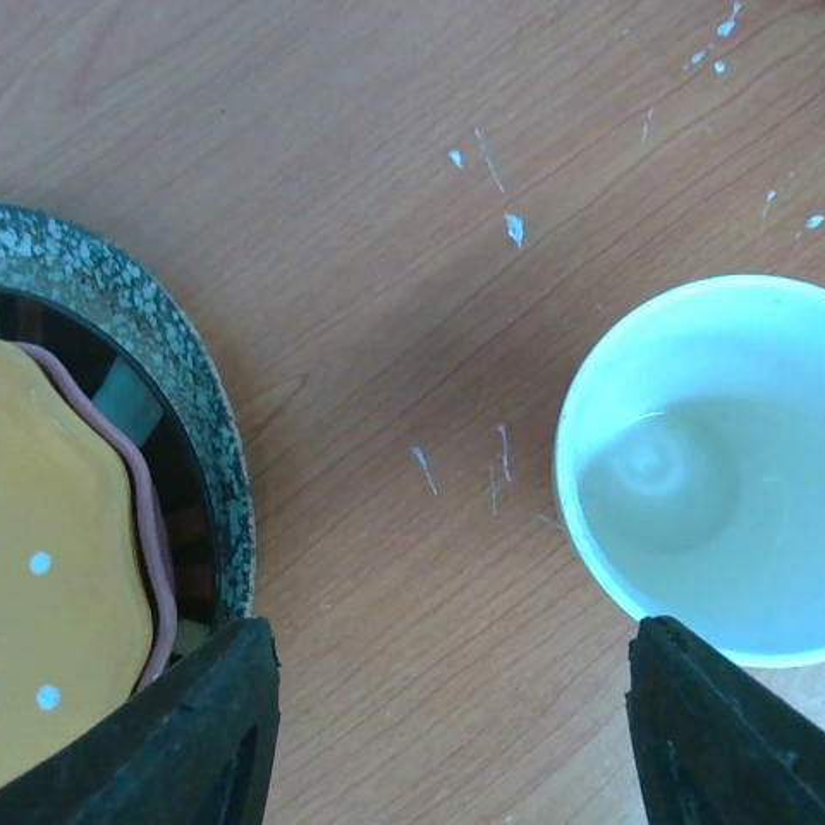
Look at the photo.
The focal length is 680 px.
> Report x, y, z in metres for the mug, relative to the camera, with axes x right, y down, z forward.
(0.102, 0.016, 0.212)
